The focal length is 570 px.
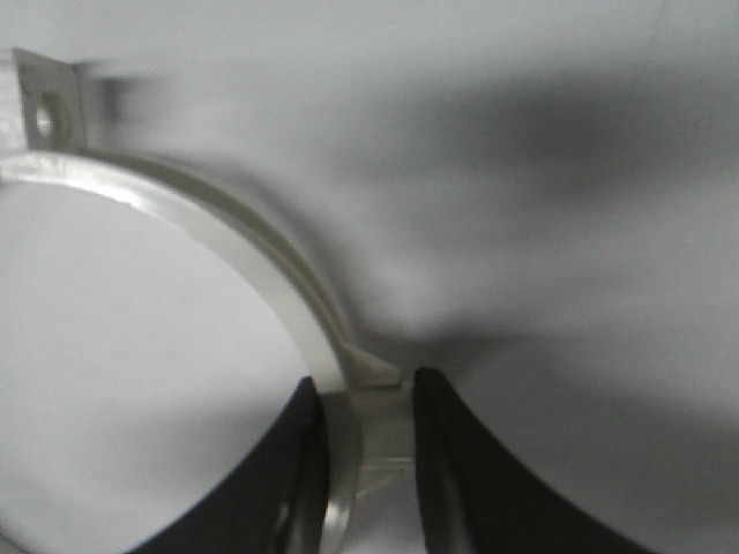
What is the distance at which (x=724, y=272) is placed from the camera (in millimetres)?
123

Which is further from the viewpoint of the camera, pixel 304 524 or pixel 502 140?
pixel 502 140

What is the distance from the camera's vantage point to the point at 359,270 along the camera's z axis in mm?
129

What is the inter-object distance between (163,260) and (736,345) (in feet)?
0.42

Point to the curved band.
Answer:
[221, 225]

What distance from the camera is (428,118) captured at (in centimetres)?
12.3

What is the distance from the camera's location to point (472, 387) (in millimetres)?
130

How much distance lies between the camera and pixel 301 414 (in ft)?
0.31

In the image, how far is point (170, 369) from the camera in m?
0.14

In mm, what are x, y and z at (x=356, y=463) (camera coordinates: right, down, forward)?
(-2, 39, 111)

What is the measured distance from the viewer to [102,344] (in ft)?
0.45

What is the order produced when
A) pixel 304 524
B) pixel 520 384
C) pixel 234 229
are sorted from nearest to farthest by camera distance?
1. pixel 304 524
2. pixel 234 229
3. pixel 520 384

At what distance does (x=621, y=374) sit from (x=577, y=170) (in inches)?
1.83

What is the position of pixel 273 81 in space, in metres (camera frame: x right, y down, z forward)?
(-0.020, -0.040, 0.124)

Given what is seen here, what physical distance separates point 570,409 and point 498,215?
1.85 inches

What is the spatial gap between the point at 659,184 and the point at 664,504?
0.239 feet

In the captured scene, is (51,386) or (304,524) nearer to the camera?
(304,524)

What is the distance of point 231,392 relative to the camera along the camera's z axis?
0.14 metres
